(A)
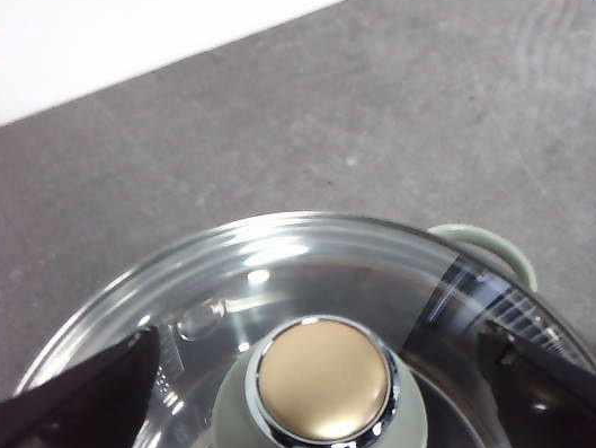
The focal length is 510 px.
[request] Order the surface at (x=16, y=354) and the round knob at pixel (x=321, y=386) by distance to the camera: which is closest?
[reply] The round knob at pixel (x=321, y=386).
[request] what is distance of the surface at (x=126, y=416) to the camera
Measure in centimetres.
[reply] 11.1 cm.
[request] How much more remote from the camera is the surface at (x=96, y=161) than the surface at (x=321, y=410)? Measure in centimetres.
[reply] 37.3 cm.
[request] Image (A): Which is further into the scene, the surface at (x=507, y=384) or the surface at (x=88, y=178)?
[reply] The surface at (x=88, y=178).
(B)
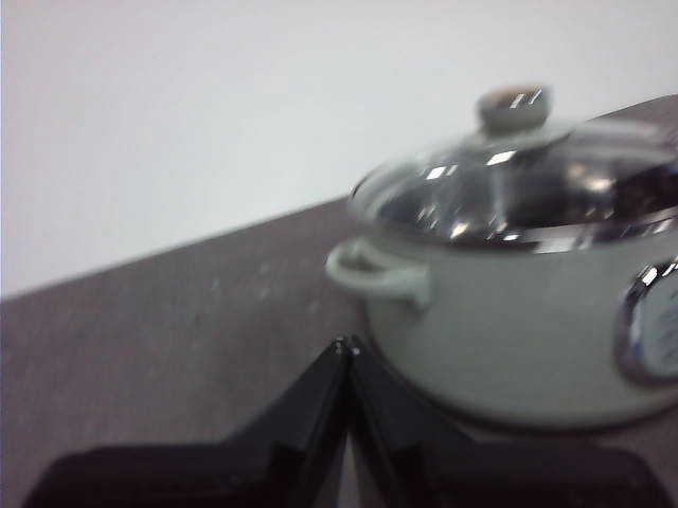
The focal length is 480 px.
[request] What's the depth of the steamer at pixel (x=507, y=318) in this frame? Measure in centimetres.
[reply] 25.0 cm.
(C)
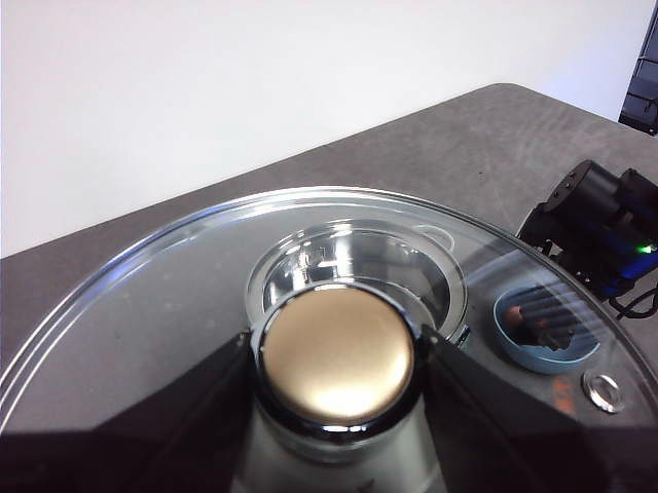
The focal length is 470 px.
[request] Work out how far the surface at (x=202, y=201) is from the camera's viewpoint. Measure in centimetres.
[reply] 88.8 cm.
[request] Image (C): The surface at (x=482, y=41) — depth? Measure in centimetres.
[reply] 109.3 cm.
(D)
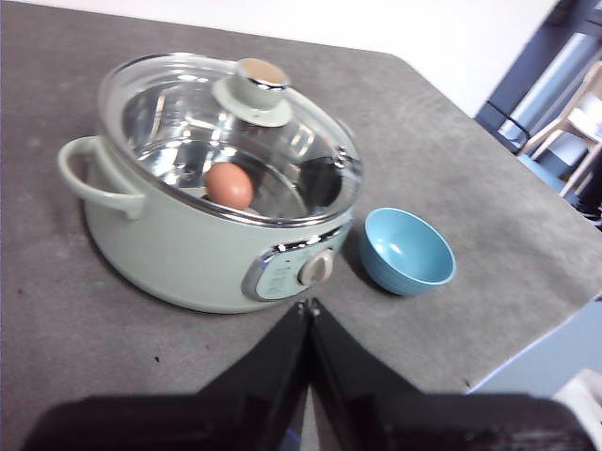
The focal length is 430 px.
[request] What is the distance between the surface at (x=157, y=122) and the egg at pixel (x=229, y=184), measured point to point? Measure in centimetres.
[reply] 8.9 cm.
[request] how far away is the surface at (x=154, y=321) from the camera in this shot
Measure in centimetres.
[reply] 37.4 cm.
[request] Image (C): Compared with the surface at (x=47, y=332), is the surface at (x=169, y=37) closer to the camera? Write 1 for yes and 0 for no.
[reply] 0
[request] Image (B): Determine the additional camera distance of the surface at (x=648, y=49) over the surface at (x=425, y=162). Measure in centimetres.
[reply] 54.4 cm.
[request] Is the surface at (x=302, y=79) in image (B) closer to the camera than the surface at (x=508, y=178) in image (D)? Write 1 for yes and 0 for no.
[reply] 1
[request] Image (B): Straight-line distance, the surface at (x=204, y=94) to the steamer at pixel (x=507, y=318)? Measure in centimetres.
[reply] 61.7 cm.
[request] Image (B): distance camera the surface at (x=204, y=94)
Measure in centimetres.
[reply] 71.9 cm.
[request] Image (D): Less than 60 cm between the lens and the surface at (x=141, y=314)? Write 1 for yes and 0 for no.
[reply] 1
